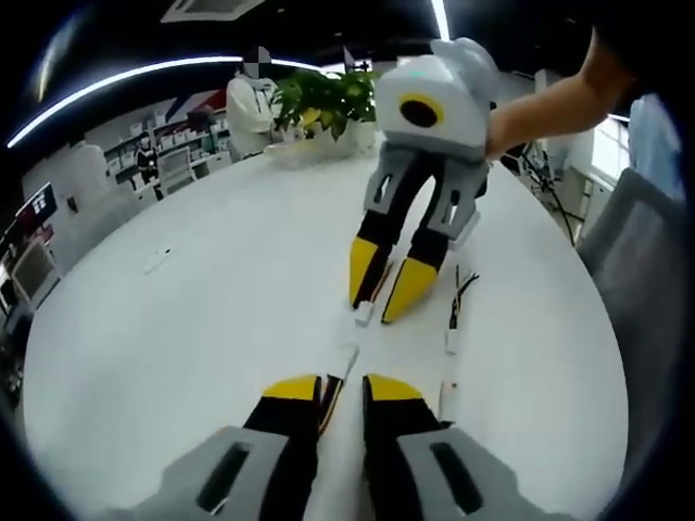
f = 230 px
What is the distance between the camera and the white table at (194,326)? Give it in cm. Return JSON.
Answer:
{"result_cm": 16.5}
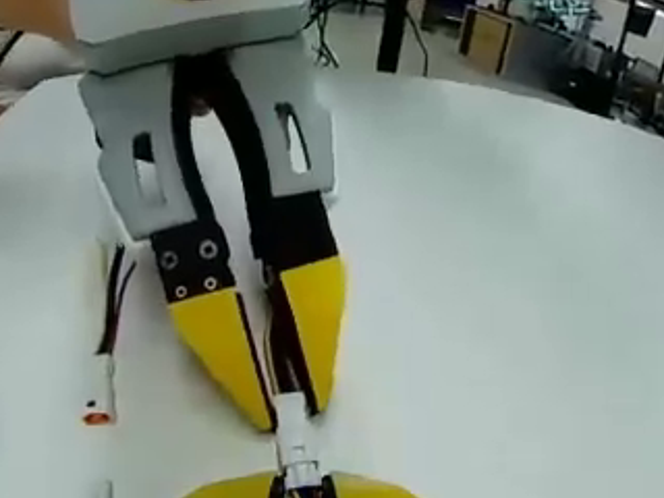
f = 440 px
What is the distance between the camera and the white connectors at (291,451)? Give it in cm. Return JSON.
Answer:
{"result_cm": 12.5}
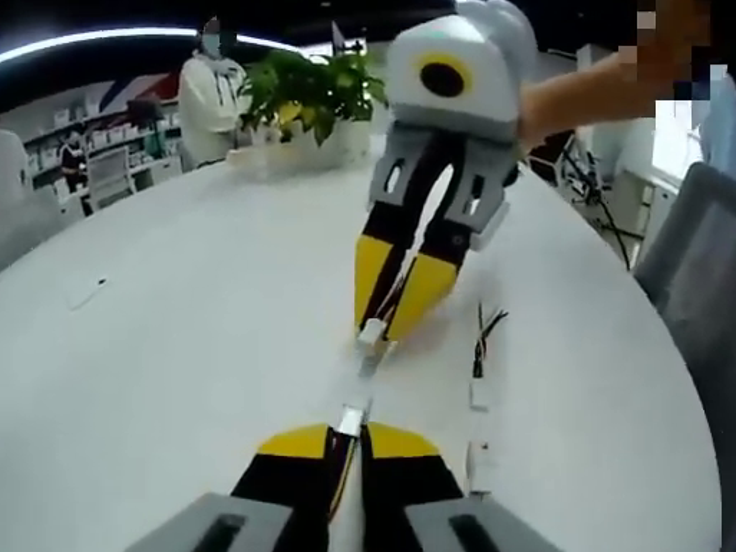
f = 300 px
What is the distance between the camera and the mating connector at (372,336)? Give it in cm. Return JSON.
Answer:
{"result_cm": 15.3}
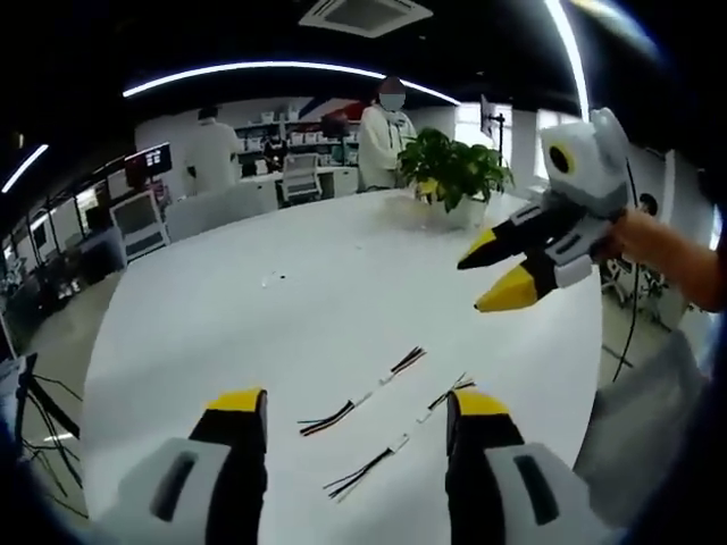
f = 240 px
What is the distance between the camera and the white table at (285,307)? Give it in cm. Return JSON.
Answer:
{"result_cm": 40.2}
